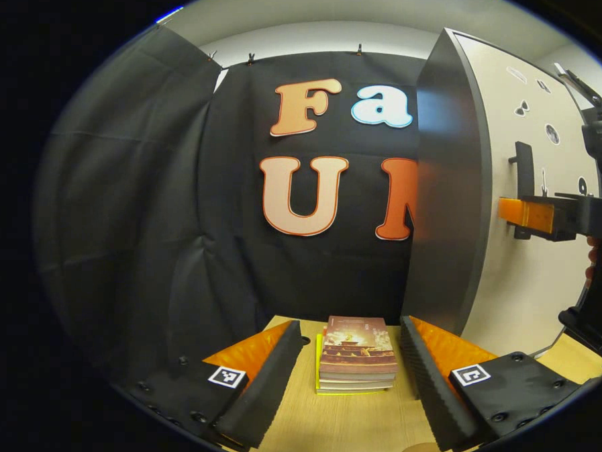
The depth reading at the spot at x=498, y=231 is 191 mm.
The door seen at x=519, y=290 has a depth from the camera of 181 mm.
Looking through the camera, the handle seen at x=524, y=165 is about 136 mm away.
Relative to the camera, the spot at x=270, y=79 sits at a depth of 758 mm.
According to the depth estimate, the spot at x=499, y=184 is 184 mm from the camera.
